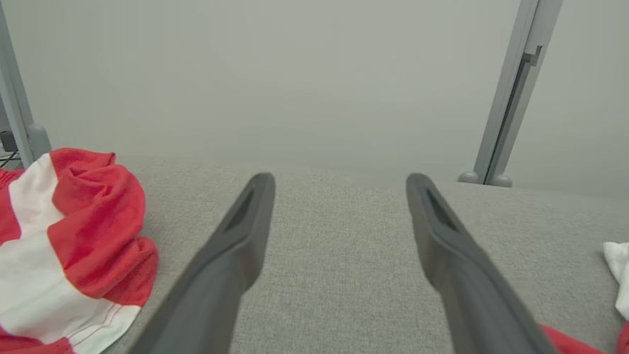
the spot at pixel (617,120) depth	59.7 centimetres
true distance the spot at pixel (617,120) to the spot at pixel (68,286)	83.6 centimetres
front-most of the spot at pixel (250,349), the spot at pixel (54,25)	the spot at pixel (250,349)
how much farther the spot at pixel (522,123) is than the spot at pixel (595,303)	39.6 centimetres
